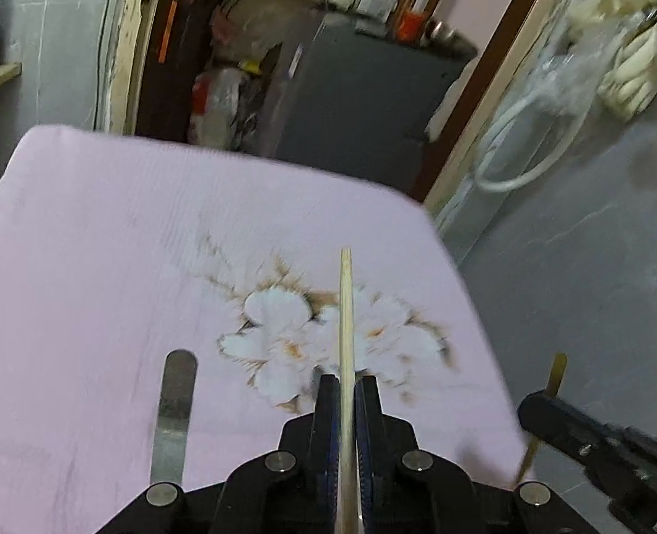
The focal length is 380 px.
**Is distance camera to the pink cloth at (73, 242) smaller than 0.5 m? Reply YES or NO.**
YES.

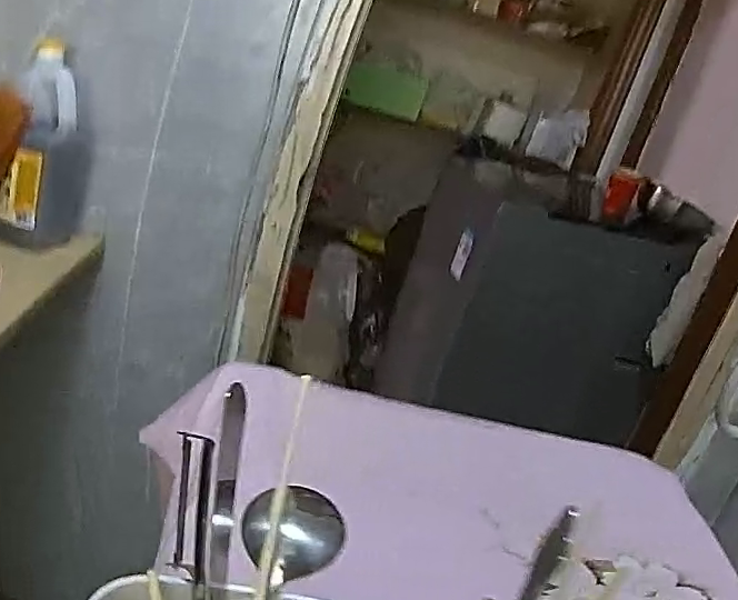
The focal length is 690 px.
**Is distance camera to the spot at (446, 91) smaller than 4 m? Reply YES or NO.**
YES.

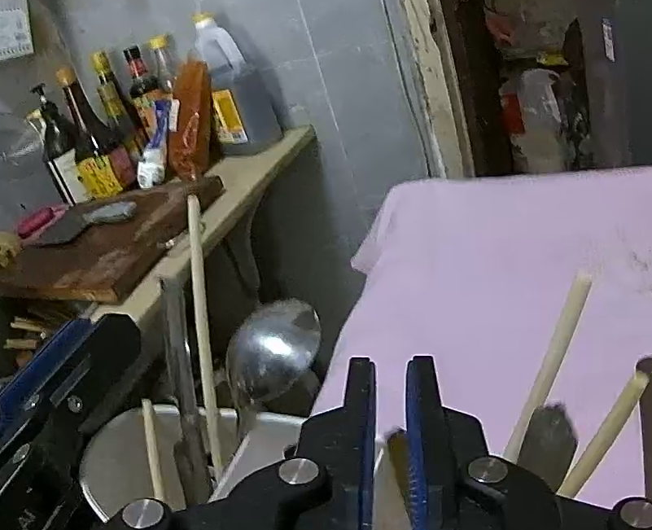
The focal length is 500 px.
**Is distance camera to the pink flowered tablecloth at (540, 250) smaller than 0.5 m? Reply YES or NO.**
YES.

